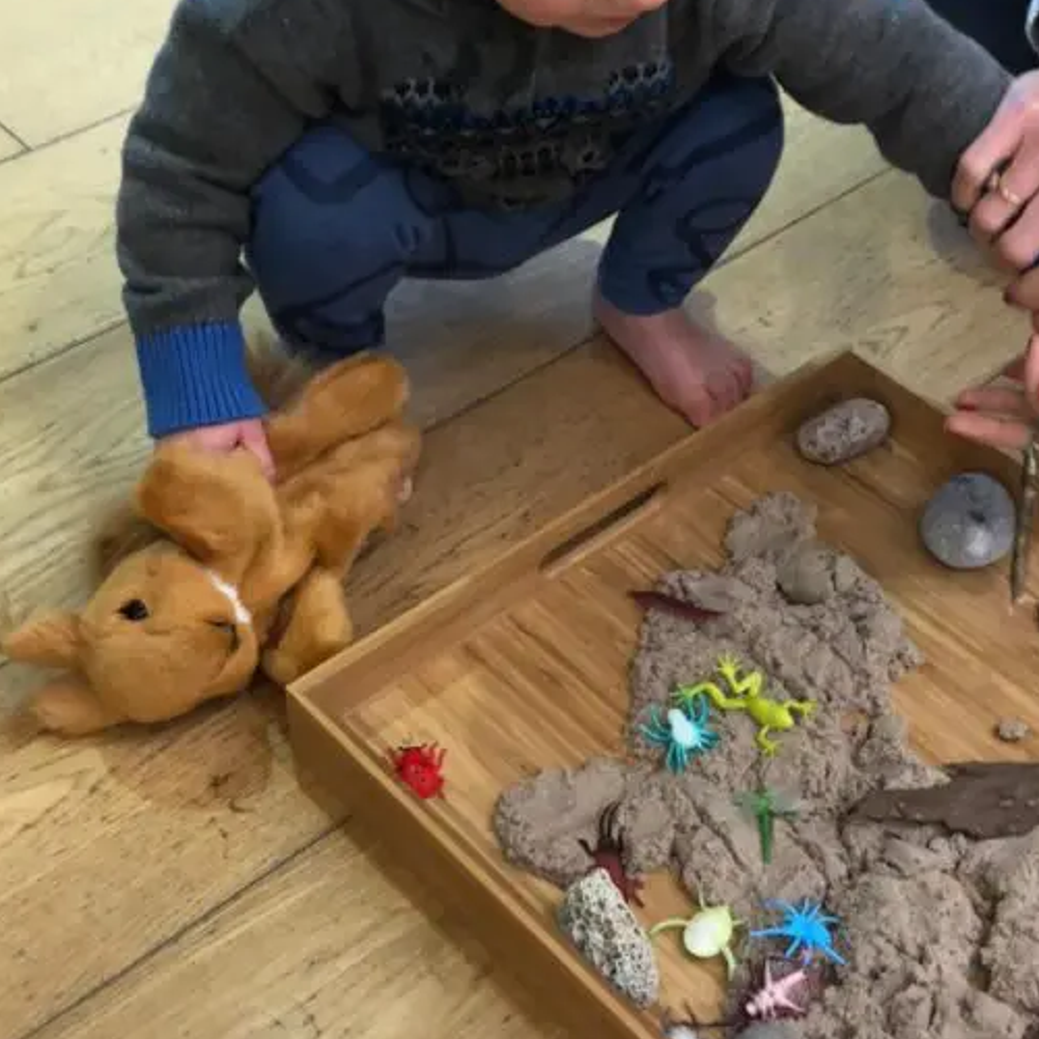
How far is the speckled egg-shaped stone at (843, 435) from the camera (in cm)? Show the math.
Opposite edges: (799, 453), (888, 409)
True size ~ 6.7 cm
Apparent size = sqrt((888 - 799)**2 + (453 - 409)**2) = 99 px
Focal length ~ 1620 px
Depth = focal length * true size / apparent size = 1620 * 6.7 / 99 = 109.6 cm
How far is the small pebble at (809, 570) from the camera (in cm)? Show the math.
Opposite edges: (807, 542), (807, 604)
True size ~ 3.9 cm
Apparent size = 604 - 542 = 62 px
Depth = focal length * true size / apparent size = 1620 * 3.9 / 62 = 101.9 cm
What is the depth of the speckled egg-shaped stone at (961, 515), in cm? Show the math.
Opposite edges: (967, 471), (967, 571)
True size ~ 6.4 cm
Apparent size = 571 - 471 = 100 px
Depth = focal length * true size / apparent size = 1620 * 6.4 / 100 = 103.7 cm
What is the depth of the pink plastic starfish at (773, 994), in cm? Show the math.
Opposite edges: (747, 999), (809, 998)
True size ~ 3.2 cm
Apparent size = sqrt((809 - 747)**2 + (999 - 998)**2) = 62 px
Depth = focal length * true size / apparent size = 1620 * 3.2 / 62 = 83.6 cm
